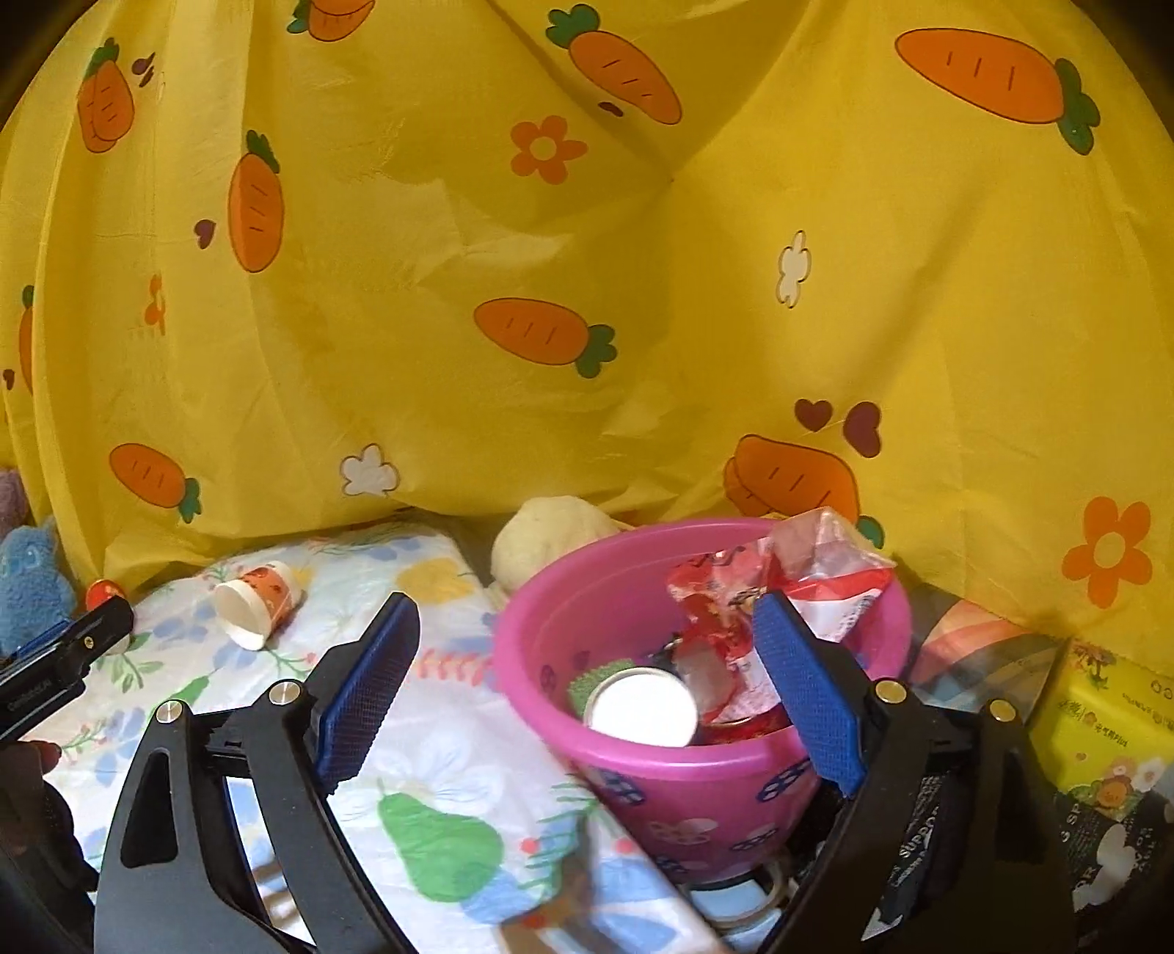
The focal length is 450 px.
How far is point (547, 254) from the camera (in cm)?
47.5
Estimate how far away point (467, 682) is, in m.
0.298
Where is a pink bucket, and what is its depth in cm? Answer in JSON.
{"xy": [711, 813], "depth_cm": 17.6}
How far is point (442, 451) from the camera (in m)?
0.492
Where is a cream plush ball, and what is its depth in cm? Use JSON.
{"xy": [548, 528], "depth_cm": 45.4}
